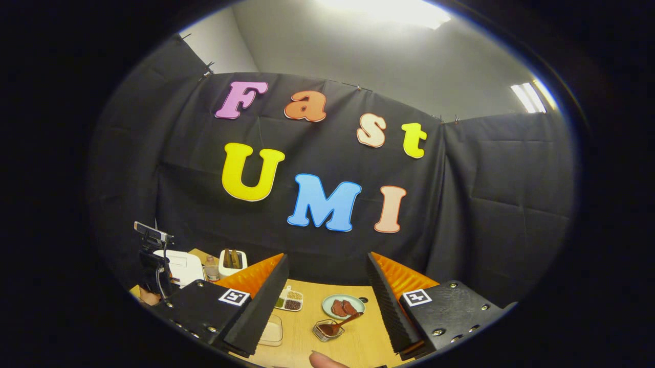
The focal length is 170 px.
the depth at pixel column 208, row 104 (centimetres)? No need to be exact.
It's roughly 63 centimetres from the lens.
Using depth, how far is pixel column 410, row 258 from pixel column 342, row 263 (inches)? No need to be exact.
roughly 18 inches
